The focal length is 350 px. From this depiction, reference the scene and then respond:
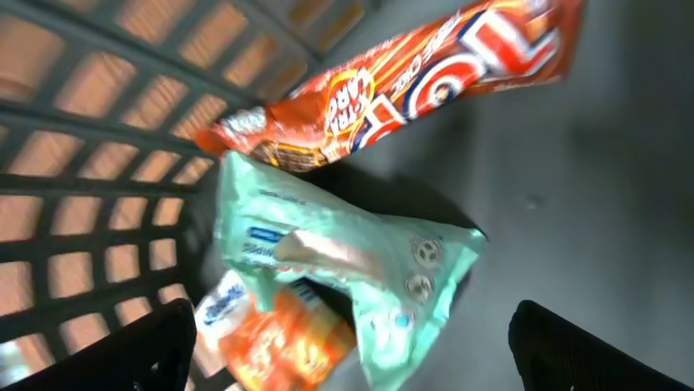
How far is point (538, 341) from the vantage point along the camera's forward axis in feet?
0.269

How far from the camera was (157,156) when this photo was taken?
6.74 inches

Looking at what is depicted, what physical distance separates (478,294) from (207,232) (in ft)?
0.517

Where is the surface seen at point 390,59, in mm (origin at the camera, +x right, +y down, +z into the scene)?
(18, -57, 148)

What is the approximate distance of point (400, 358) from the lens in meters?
0.145

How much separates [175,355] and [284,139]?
0.107 m

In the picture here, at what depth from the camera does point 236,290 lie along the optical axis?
0.171m

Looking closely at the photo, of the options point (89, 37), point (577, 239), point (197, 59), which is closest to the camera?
point (89, 37)

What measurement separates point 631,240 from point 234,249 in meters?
0.175

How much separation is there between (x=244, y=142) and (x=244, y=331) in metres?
0.093

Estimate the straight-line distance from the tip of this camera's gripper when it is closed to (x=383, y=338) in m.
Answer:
0.058

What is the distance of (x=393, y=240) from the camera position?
155 mm

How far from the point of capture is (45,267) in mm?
155

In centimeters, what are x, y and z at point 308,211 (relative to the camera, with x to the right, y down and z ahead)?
(-1.7, 0.7, 15.3)

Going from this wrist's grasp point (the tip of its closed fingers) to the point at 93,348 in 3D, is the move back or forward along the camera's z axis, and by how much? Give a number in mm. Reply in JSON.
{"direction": "back", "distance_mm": 27}

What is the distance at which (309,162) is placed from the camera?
0.576 ft

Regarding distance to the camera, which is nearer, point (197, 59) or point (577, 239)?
point (197, 59)

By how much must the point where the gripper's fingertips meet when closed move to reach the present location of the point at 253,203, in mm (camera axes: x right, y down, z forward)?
(-42, -30, 62)

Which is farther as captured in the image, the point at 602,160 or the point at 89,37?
the point at 602,160

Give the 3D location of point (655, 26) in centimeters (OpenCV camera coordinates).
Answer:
(13.0, -7.2, 14.8)

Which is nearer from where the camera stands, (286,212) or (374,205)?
(286,212)

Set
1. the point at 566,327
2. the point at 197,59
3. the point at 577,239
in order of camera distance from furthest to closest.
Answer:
the point at 577,239, the point at 197,59, the point at 566,327

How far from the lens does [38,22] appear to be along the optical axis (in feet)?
0.321

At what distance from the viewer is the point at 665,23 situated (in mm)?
147

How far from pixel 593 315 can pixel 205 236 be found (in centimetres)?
20.8

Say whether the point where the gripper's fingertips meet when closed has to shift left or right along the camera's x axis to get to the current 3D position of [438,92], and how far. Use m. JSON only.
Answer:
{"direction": "right", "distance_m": 0.036}

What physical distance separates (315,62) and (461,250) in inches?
4.62
